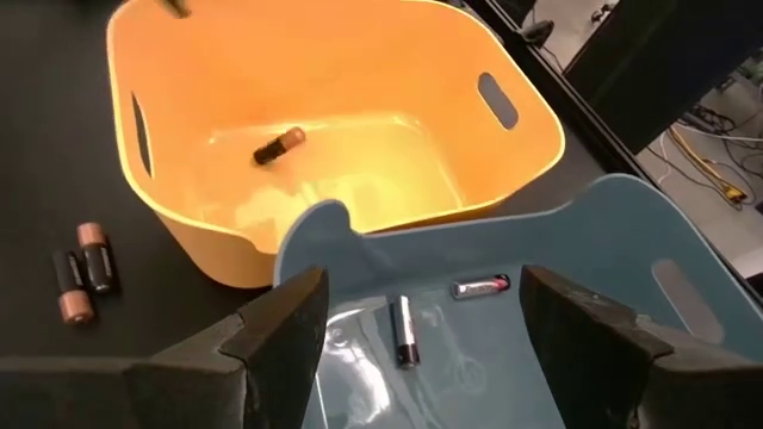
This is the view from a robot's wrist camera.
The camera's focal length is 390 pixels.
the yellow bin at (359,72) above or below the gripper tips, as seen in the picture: above
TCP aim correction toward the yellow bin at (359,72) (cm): left by 3.5 / up by 5.5
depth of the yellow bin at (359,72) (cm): 36.5
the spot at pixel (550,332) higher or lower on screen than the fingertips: lower
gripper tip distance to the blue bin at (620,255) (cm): 25.4
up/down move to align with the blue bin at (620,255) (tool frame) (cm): down by 7.7
